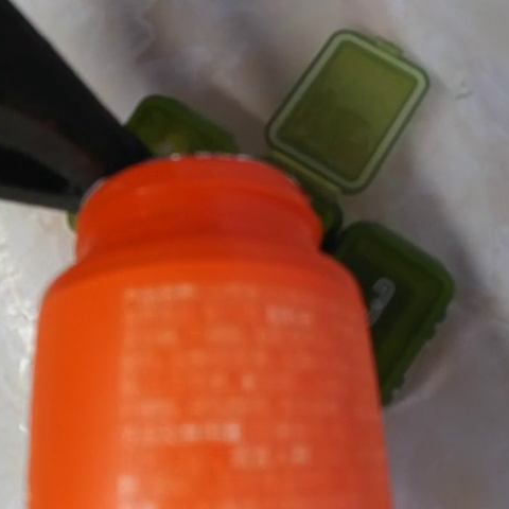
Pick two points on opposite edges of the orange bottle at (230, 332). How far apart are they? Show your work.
Actual span ≈ 4.5 cm
Edges: (38, 332), (368, 332)
Span in pixels = 368 - 38 = 330 px
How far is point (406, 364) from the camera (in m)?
0.114
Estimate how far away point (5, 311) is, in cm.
15.6
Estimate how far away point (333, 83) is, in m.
0.131
